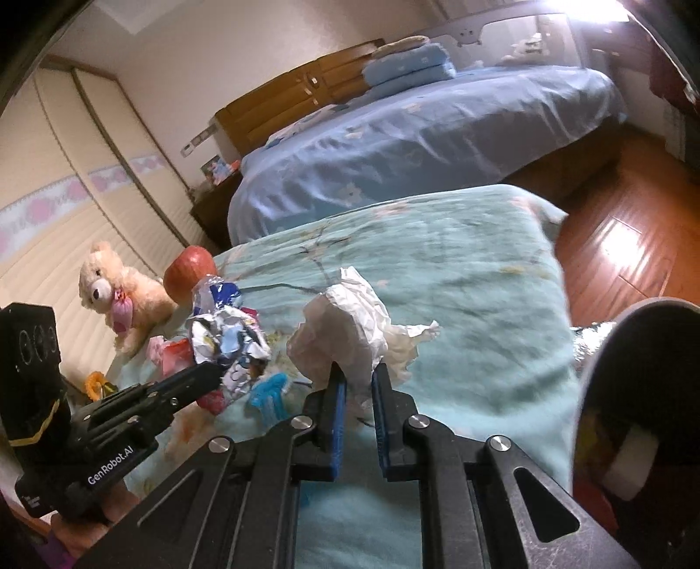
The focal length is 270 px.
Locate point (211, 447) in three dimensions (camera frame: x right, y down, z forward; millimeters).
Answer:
(-41, 42, 61)

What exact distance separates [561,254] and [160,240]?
194.5cm

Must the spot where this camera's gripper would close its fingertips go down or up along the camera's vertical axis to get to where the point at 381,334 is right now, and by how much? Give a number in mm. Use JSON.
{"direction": "up", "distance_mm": 23}

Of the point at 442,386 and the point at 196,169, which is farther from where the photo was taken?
the point at 196,169

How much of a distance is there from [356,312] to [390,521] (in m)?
0.104

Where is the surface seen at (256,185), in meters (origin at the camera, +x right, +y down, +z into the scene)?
(-0.201, -0.234, 0.489)

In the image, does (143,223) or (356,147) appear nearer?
(356,147)

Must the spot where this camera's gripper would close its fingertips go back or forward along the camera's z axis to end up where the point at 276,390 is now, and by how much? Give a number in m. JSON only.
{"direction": "forward", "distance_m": 0.052}

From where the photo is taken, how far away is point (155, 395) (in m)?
0.114

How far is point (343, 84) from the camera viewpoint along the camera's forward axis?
187.0cm

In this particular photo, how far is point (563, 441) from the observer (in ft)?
0.269

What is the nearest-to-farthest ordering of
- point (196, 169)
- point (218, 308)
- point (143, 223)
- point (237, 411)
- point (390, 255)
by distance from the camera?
1. point (237, 411)
2. point (390, 255)
3. point (218, 308)
4. point (143, 223)
5. point (196, 169)

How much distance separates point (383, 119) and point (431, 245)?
0.420 meters

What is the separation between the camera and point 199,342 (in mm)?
157

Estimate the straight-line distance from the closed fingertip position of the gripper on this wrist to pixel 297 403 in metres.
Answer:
0.066

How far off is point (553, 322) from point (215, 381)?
211mm

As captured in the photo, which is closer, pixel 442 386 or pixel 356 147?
pixel 442 386

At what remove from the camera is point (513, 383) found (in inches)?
4.52

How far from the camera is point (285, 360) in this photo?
20.6 cm

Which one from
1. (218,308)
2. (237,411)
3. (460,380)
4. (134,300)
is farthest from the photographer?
(134,300)

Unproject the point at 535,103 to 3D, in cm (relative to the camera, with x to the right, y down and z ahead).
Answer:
(49.0, -53.3, 45.7)

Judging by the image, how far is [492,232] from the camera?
194 millimetres

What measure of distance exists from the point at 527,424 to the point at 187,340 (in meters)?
0.296

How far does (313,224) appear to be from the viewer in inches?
13.65

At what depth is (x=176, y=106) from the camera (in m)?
1.505

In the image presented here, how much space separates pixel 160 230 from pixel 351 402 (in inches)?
69.72

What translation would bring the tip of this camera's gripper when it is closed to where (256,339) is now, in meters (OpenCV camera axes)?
(-0.070, -0.010, 0.048)
